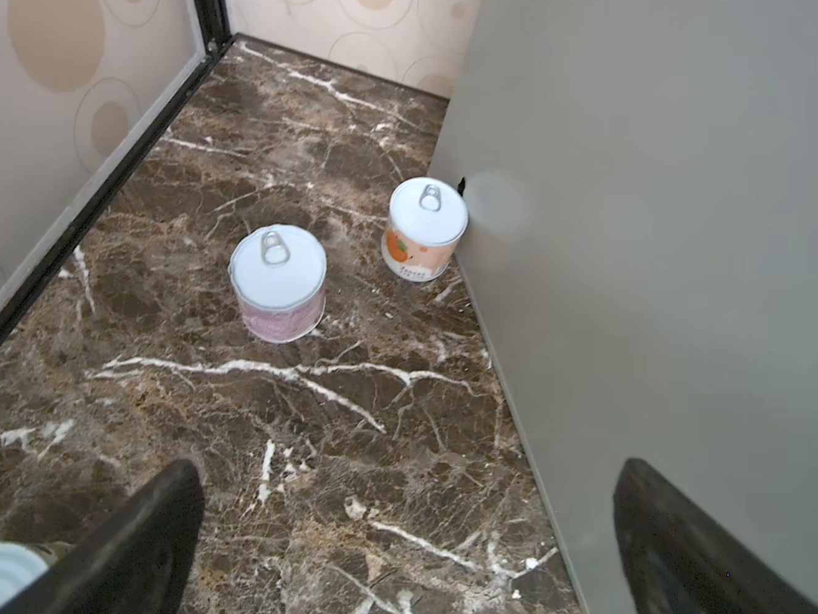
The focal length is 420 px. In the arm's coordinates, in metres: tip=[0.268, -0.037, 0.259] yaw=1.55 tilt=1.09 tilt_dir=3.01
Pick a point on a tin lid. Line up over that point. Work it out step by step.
Tin lid: at (280, 261)
Spot straight below the gripper: (330, 544)
Offset right in the image ≈ -0.060 m
Offset up in the image ≈ 0.178 m
Image right, in the arm's axes = (cos(yaw), sin(yaw)) = (cos(1.55), sin(1.55)) = (0.021, 1.000)
Image up, in the arm's axes = (-sin(yaw), cos(yaw)) = (-1.000, 0.021)
Move = offset right × image right + offset up × image up = -0.060 × (0.021, 1.000) + 0.178 × (-1.000, 0.021) = (-0.179, -0.056) m
New position = tip + move = (0.268, -0.037) + (-0.179, -0.056) = (0.089, -0.093) m
Distance to move = √((-0.179)² + (-0.056)²) = 0.188 m
Lined up to begin with (within 0.02 m)? 0.188 ≥ 0.02, so no
